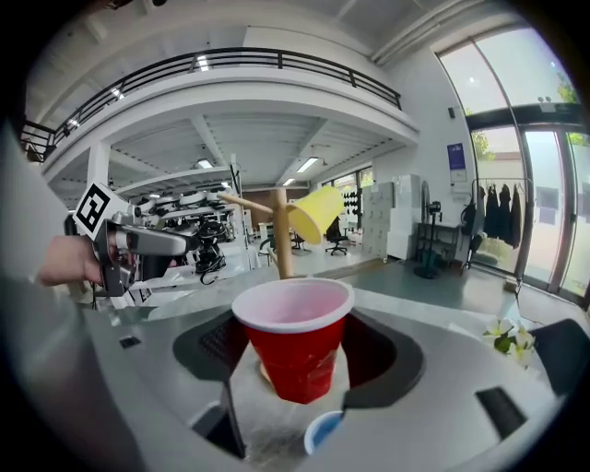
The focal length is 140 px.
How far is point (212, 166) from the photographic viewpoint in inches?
107.42

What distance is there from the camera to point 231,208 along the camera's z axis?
1.410 metres

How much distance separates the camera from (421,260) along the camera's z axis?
2.153 m

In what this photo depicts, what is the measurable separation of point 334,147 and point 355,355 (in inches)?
157.34

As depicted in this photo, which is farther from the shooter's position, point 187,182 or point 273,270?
point 187,182

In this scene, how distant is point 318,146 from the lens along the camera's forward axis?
302.4cm

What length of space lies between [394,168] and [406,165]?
326 millimetres

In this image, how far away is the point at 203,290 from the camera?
21.46 inches

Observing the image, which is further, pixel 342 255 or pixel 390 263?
pixel 342 255

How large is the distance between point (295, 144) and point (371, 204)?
7.508ft

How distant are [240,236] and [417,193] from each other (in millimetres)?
3212

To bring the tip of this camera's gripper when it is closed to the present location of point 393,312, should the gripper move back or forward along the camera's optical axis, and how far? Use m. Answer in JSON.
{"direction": "forward", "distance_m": 0.240}

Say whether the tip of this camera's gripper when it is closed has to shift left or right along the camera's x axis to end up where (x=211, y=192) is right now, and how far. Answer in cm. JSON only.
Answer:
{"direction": "left", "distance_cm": 97.5}

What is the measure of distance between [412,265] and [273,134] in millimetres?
3615

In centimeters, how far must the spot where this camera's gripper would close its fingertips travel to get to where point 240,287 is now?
57.0

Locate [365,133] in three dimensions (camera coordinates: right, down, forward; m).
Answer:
(1.430, -2.221, 2.374)

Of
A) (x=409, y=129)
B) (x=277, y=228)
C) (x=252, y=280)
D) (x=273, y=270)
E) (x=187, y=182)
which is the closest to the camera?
(x=277, y=228)

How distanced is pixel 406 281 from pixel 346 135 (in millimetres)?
3029

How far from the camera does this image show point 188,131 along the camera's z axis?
1.667 meters

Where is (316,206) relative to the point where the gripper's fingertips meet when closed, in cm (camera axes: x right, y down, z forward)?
(3.1, -9.4, 7.4)

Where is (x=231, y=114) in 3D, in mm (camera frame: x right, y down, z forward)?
(-1016, -1875, 1586)

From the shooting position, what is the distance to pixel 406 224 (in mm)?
2246

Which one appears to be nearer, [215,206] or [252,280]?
[252,280]

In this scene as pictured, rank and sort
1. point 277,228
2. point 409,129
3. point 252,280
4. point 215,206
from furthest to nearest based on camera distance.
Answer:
point 409,129, point 215,206, point 252,280, point 277,228

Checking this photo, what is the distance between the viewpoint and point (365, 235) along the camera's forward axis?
3430 millimetres

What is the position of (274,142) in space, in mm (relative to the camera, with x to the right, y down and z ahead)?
(-530, -2091, 2681)

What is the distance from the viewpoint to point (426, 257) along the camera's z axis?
1.786m
